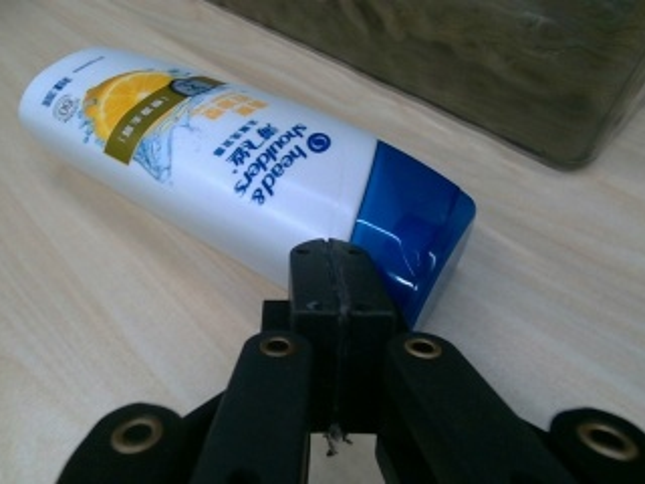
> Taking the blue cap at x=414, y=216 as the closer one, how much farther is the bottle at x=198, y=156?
3.6 cm
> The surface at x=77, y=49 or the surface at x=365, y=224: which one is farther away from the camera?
The surface at x=77, y=49
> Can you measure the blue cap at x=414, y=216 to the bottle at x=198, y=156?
7.0 cm
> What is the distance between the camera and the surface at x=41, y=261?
15.7 cm
